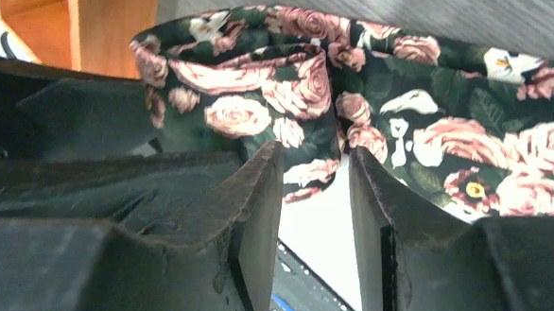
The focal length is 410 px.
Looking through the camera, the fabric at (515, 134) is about 5 in away.
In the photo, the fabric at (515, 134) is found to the right of the gripper.
